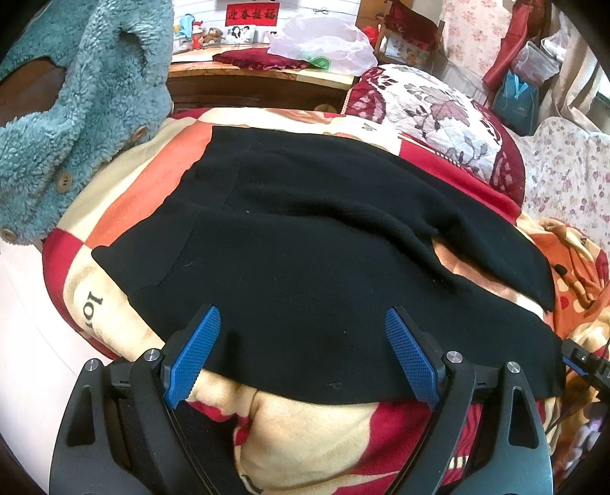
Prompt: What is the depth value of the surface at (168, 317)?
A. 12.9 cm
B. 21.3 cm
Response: A

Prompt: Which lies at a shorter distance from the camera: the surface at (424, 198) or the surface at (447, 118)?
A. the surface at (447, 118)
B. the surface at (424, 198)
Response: B

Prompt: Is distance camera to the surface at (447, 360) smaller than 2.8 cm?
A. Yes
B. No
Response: B

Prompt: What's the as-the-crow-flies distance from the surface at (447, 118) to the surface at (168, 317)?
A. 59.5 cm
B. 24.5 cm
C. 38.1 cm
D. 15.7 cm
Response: A

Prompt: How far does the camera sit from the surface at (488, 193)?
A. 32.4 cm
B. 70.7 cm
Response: A

